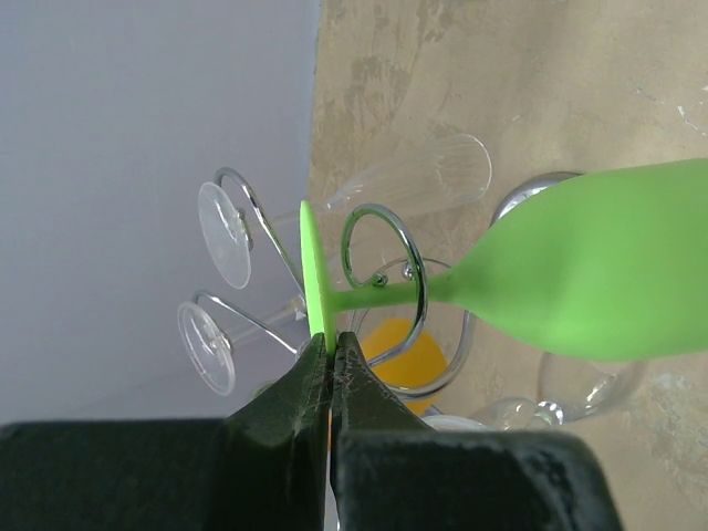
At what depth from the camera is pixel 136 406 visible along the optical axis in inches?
25.71

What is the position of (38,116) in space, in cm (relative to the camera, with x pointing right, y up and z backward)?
(-34.3, 16.3, -45.4)

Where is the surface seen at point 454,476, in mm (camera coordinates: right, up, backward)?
(7, -15, -31)

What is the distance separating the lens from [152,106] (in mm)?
524

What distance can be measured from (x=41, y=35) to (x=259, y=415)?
530 mm

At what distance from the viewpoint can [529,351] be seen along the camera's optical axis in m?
0.508

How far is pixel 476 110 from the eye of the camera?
472mm

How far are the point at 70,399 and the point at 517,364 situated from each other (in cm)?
62.3

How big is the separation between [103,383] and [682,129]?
76.9 cm

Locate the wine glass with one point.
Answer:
(597, 277)

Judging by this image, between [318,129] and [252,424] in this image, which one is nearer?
[252,424]

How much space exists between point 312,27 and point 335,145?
168 millimetres

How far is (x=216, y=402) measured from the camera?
0.681 metres

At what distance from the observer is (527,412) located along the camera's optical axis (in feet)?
1.756

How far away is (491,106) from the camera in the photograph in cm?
45.8

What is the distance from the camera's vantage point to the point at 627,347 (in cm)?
15.4

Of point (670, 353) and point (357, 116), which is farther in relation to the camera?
point (357, 116)

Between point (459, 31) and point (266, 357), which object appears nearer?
point (459, 31)
